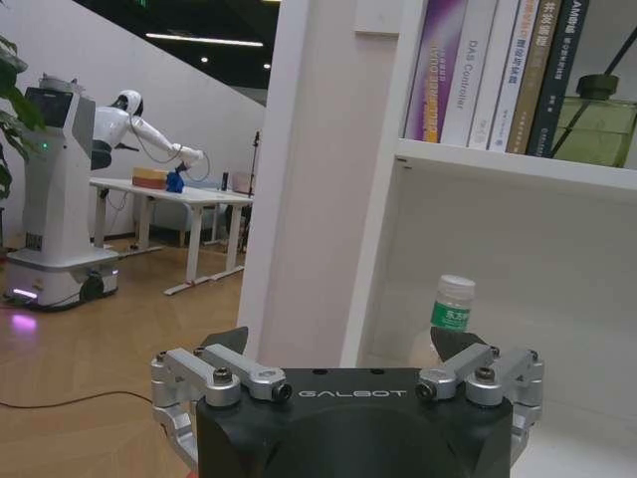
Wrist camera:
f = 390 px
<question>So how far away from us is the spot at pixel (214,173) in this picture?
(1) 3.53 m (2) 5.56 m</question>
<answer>(2)</answer>
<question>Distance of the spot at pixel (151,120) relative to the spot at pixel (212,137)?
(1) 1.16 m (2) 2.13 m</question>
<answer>(1)</answer>
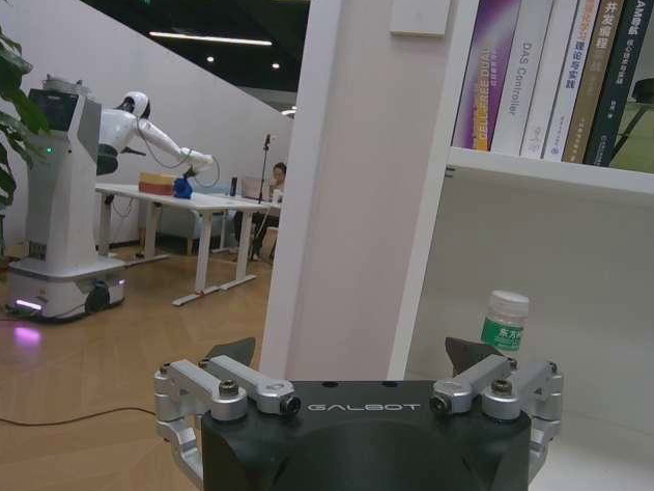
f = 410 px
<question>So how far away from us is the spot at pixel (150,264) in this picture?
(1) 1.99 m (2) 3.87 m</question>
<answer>(2)</answer>
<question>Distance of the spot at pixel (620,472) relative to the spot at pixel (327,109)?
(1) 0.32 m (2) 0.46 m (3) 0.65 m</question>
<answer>(3)</answer>
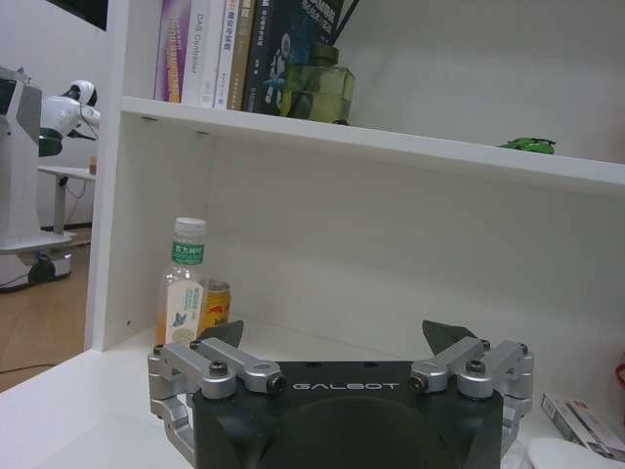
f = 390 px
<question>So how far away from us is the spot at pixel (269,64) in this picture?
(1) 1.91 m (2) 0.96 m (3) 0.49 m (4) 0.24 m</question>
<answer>(3)</answer>
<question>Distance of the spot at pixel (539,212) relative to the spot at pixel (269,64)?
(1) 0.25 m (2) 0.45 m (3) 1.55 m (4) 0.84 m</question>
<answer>(2)</answer>
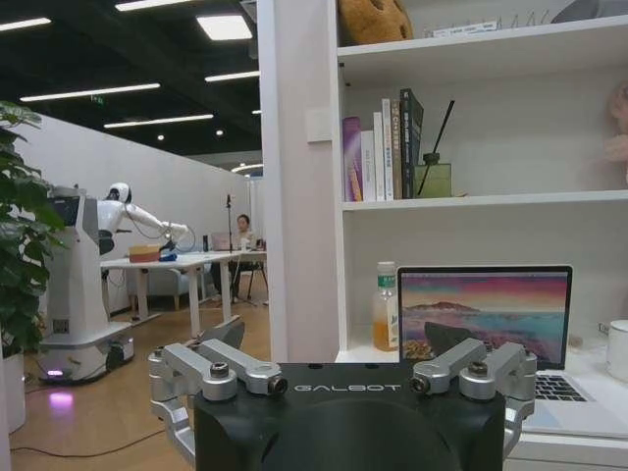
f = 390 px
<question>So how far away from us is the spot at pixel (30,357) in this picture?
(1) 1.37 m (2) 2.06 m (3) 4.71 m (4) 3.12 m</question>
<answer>(4)</answer>
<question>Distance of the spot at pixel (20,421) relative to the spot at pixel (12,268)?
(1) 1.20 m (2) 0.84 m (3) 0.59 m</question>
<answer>(2)</answer>
